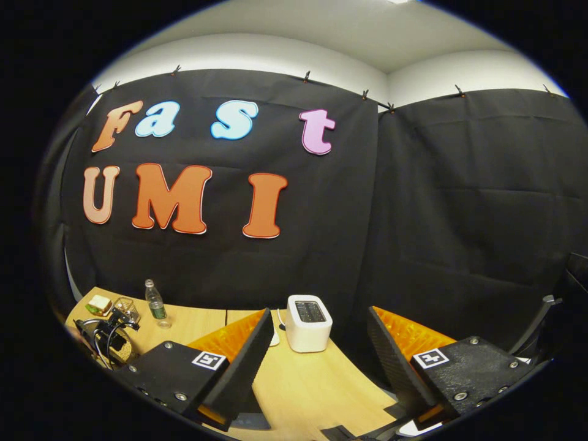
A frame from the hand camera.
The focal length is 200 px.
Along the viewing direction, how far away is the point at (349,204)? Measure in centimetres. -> That's 96.2 centimetres.
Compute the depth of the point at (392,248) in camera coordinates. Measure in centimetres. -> Close to 90.2 centimetres.
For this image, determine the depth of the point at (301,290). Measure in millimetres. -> Its depth is about 934 millimetres.
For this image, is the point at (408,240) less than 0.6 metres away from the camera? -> no
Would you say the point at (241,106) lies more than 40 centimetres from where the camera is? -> yes
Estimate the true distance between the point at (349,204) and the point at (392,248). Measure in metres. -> They're about 0.342 metres apart.
